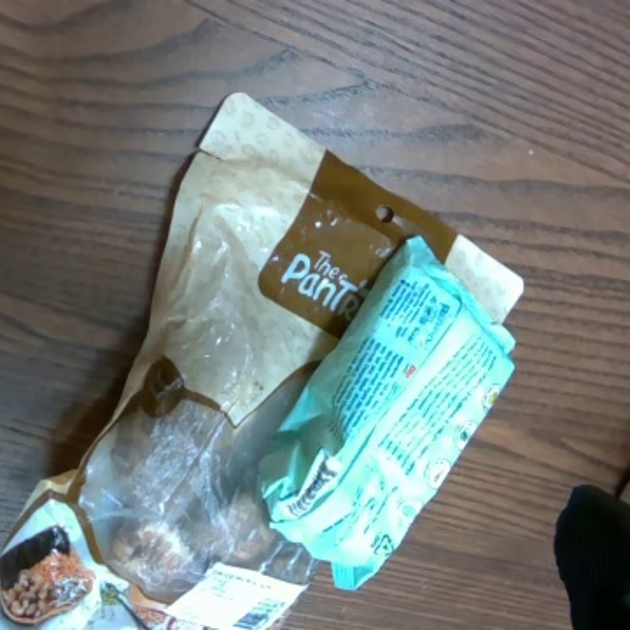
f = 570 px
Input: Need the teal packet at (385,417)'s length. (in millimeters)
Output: It measures roughly 116 mm.
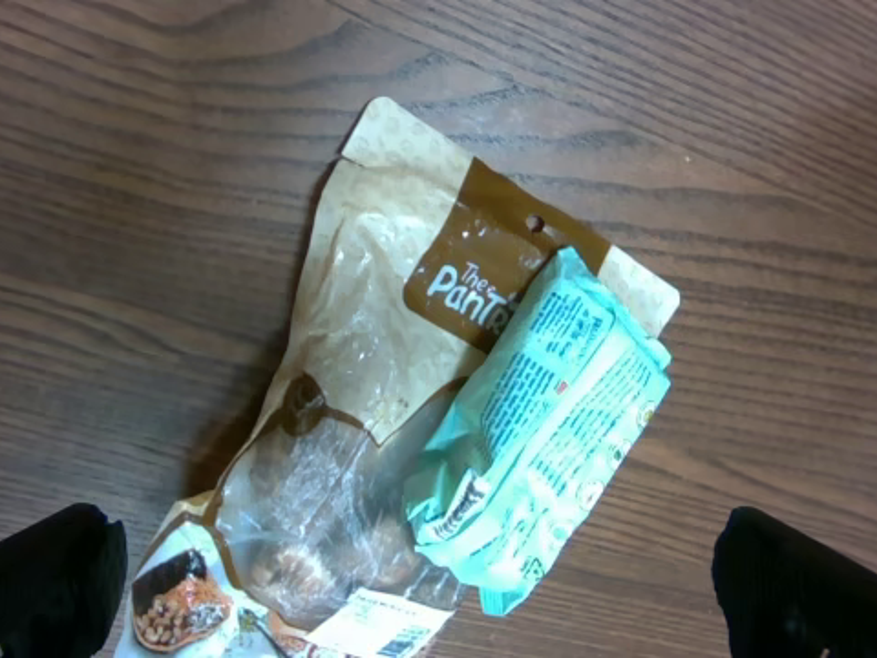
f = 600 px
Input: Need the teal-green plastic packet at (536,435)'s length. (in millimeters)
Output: It measures roughly 117 mm.
